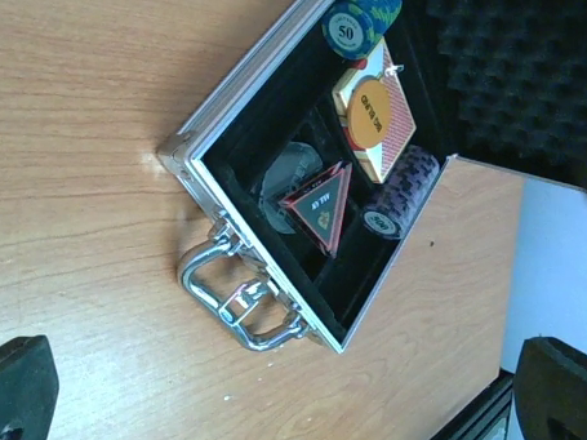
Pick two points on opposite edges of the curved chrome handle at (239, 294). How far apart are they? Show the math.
Physical size ~ 3.4 cm
Opposite edges: (214, 315), (259, 279)
Size in pixels = sqrt((259 - 214)**2 + (315 - 279)**2) = 58 px
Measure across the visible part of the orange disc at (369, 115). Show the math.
Physical size ~ 5.0 cm
Opposite edges: (369, 76), (369, 147)
Size in pixels = 147 - 76 = 71 px
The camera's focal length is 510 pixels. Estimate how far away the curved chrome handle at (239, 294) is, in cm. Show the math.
Distance from the camera = focal length * physical size / size in pixels = 510 * 3.4 / 58 = 29.9 cm
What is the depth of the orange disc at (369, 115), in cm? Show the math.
Distance from the camera = focal length * physical size / size in pixels = 510 * 5.0 / 71 = 35.9 cm
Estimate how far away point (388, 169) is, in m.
0.397
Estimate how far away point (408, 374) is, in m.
0.532
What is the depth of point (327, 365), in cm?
41.6
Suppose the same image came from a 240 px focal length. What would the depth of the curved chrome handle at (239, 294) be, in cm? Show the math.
Distance from the camera = focal length * physical size / size in pixels = 240 * 3.4 / 58 = 14.1 cm
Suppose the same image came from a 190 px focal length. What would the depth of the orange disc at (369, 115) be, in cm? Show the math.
Distance from the camera = focal length * physical size / size in pixels = 190 * 5.0 / 71 = 13.4 cm
